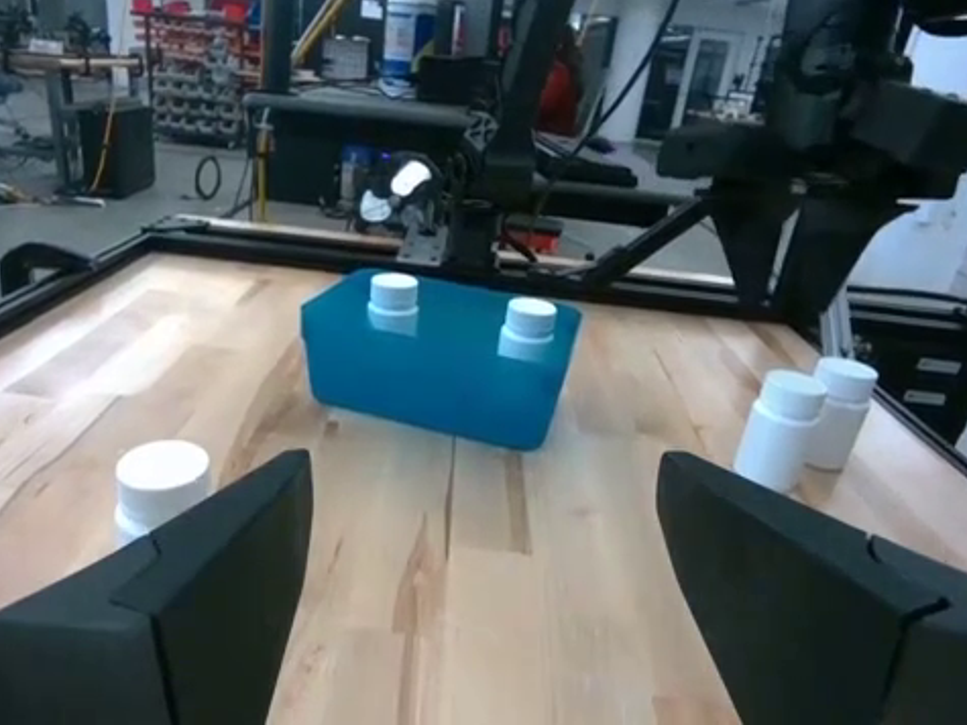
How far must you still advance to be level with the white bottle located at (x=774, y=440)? 29.1 centimetres
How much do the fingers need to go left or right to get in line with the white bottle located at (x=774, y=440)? right 21.5 centimetres
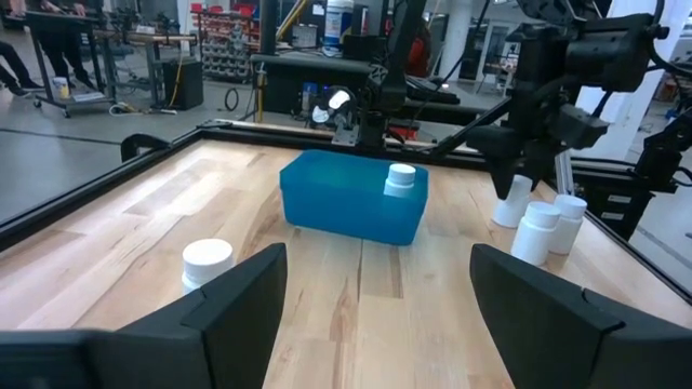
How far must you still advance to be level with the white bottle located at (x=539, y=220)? 29.1 centimetres
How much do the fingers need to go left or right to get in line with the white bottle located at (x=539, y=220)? right 21.9 centimetres
